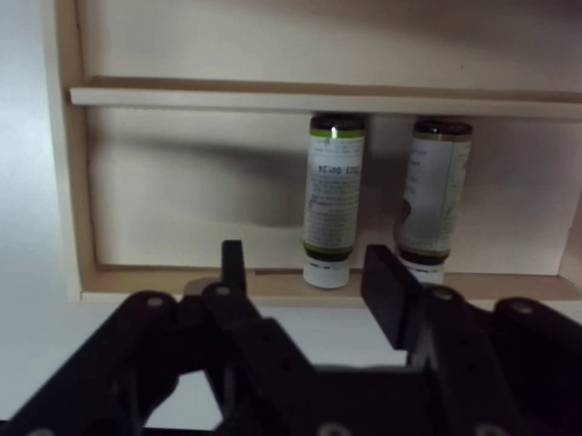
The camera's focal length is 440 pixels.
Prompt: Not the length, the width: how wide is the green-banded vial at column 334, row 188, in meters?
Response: roughly 0.024 m

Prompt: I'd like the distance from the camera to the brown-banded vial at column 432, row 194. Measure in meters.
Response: roughly 0.198 m

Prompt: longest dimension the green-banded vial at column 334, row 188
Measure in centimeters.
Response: roughly 8.2 cm

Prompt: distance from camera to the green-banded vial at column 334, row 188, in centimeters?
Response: roughly 19.5 cm

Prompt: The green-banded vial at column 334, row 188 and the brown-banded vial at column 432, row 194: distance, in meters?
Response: roughly 0.044 m

